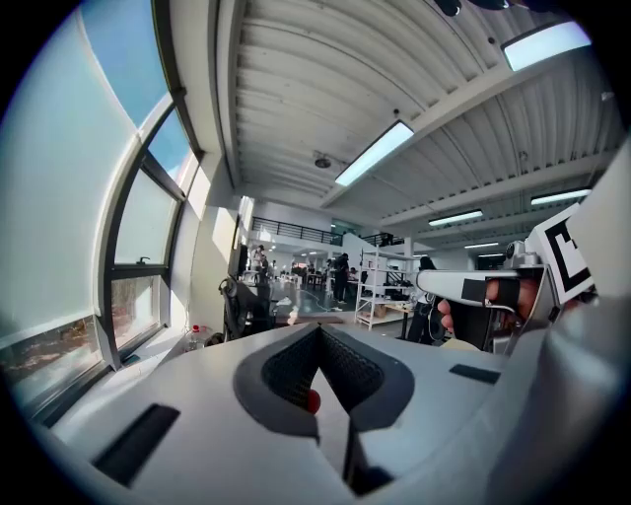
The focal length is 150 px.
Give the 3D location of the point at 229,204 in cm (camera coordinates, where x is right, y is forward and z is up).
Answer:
(-159.0, 244.8, 82.7)

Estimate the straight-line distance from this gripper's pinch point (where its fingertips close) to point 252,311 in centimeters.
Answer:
177.7

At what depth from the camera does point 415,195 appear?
7.810 feet

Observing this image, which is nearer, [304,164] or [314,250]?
[304,164]

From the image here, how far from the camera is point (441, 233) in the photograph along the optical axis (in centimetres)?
331.1

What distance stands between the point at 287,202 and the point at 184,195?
1.83m

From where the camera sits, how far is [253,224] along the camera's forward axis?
4.29m

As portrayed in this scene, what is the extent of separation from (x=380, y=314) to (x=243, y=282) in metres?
3.07

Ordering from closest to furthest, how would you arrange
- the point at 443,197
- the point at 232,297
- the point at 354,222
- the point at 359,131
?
the point at 232,297
the point at 359,131
the point at 443,197
the point at 354,222

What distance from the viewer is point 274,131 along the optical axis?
1454mm

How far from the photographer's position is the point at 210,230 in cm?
143.9

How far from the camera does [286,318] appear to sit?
8.885 feet

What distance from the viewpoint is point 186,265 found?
4.278 ft

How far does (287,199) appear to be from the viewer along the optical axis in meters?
2.83

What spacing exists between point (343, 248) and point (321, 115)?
4104 millimetres

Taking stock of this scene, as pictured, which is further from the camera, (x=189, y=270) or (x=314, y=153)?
(x=314, y=153)

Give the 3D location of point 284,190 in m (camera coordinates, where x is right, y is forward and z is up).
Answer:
(-0.626, 2.816, 1.174)

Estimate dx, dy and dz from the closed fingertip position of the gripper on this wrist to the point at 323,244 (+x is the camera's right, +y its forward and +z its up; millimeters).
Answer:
(247, 4604, 229)

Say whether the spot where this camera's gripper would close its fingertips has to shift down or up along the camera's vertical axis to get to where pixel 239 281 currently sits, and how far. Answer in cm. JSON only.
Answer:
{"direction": "down", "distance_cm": 31.8}

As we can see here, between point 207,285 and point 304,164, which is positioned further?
point 304,164

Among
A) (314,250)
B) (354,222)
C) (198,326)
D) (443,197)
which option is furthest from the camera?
(314,250)

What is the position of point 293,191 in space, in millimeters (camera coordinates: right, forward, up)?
(-456, 2876, 1171)

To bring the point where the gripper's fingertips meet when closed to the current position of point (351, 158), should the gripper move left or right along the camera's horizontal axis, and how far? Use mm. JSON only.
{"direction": "right", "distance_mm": 477}

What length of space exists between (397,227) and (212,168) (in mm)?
4230

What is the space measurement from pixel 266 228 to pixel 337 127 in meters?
3.58

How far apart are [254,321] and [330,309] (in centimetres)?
235.2

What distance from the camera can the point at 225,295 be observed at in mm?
1024
